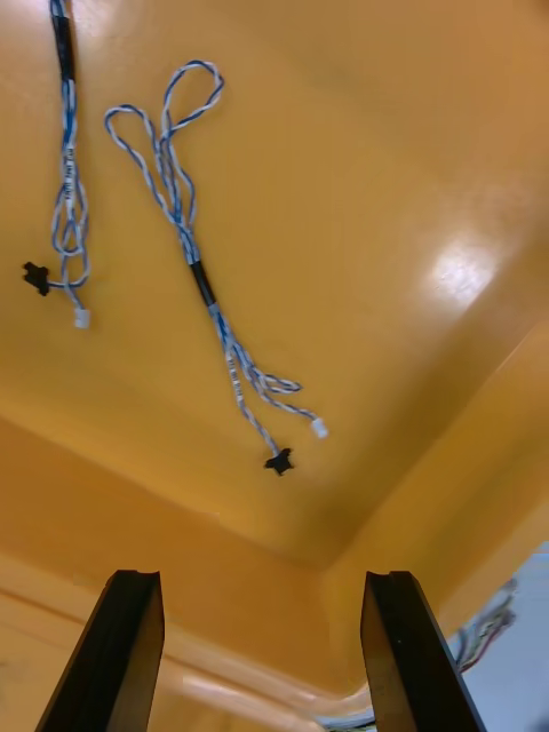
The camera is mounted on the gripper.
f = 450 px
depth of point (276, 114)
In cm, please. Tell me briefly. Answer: Measured from the camera, point (276, 114) is 17.5 cm away.
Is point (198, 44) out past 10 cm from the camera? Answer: yes
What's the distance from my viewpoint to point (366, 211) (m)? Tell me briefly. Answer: Point (366, 211) has a depth from the camera of 0.189 m.
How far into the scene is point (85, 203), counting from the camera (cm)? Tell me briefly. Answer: The range from the camera to point (85, 203) is 18.1 cm.
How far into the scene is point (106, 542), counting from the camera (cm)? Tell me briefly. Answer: Relative to the camera, point (106, 542) sits at a depth of 19.5 cm.
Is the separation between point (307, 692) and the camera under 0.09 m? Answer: no
